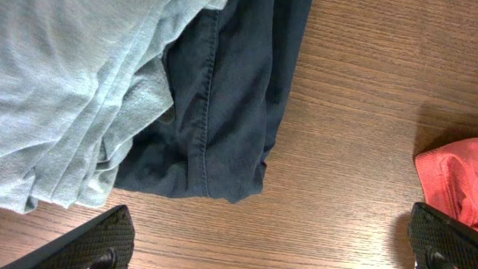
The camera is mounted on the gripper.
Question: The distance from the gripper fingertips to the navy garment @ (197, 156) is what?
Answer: The navy garment @ (197, 156) sits 100 mm from the gripper's fingertips.

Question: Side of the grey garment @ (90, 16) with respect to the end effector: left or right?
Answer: Relative to my fingers, the grey garment @ (90, 16) is on my left.

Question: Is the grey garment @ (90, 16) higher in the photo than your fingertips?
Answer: Yes.

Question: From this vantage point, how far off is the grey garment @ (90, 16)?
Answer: In this image, the depth of the grey garment @ (90, 16) is roughly 119 mm.

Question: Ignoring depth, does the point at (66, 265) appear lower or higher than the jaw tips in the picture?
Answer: The point at (66, 265) is lower in the picture.

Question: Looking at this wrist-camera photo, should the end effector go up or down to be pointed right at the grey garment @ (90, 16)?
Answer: As shown by the wrist cam, the gripper reaches the grey garment @ (90, 16) in aim by moving up.

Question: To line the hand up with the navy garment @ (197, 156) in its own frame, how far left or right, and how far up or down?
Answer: To line the gripper up with the navy garment @ (197, 156) in its own frame, it should move 48 mm to the left and 29 mm down.

